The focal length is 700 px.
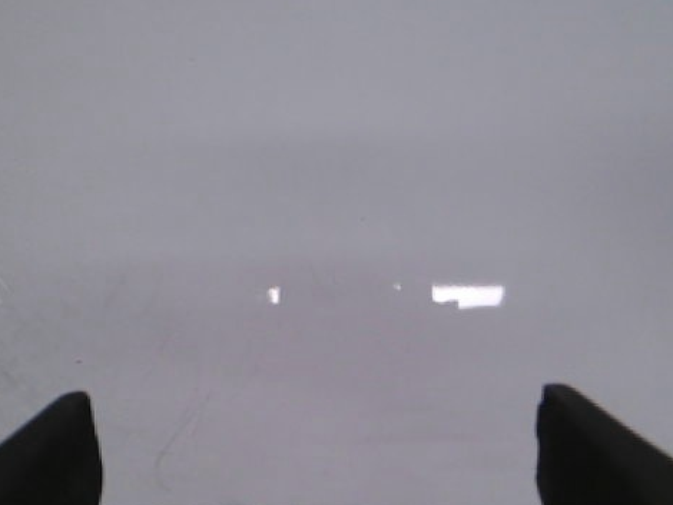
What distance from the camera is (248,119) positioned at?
30.7 cm

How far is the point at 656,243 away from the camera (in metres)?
0.302

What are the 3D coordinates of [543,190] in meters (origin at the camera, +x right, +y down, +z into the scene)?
(0.089, -0.026, 0.303)

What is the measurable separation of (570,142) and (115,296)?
210 millimetres

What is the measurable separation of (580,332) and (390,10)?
0.161m

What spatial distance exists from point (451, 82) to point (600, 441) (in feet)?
0.756

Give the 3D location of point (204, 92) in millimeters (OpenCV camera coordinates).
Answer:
(-58, -71, 307)

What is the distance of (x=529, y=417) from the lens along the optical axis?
0.308 meters

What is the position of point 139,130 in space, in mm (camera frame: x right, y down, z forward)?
(-87, -54, 309)

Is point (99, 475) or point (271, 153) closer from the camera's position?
point (99, 475)

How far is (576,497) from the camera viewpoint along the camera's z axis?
0.322ft

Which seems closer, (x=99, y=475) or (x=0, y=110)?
(x=99, y=475)

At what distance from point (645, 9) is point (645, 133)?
0.052 m

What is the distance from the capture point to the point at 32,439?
95 millimetres

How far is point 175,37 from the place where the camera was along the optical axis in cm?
30.7

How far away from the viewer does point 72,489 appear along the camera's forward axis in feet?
0.323

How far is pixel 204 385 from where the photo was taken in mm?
313

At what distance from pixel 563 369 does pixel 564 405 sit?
21.1cm

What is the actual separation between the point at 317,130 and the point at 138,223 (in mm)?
90

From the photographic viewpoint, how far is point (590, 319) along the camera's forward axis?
0.305 meters
